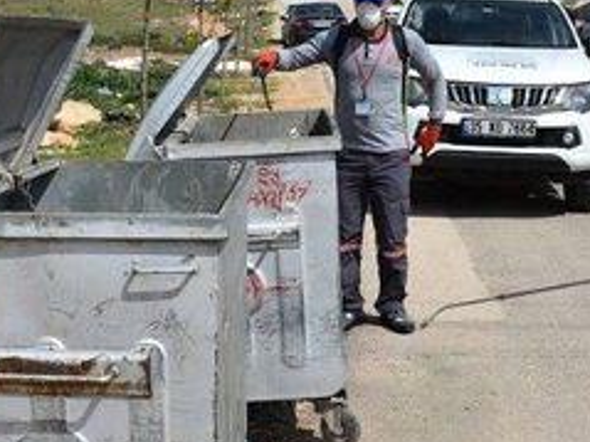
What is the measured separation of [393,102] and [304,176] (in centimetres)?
195

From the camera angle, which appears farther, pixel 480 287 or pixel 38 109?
pixel 480 287

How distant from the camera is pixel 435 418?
19.6ft

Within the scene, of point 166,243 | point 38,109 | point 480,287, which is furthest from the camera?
point 480,287

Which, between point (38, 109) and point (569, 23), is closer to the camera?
point (38, 109)

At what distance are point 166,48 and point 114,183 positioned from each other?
39431 mm

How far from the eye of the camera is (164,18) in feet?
209

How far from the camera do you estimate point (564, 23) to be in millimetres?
12735

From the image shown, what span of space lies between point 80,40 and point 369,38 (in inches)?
106

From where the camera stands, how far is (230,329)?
12.4 feet

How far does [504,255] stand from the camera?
987cm

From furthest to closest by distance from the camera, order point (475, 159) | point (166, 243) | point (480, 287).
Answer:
point (475, 159) > point (480, 287) > point (166, 243)

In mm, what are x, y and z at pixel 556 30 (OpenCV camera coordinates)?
(2308, -1676, 12667)

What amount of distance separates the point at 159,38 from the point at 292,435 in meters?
43.3

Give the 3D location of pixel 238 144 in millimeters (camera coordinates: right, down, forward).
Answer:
(-207, -280, 5286)

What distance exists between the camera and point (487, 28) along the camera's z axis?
41.2 ft

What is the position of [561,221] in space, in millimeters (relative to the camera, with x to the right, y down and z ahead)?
(2117, 0, 11432)

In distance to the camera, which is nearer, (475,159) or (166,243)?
(166,243)

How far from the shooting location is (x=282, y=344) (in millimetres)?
5278

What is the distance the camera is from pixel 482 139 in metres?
11.4

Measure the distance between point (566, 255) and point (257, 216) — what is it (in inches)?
198

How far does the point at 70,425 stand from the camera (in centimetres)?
348

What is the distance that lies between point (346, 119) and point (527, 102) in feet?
15.3
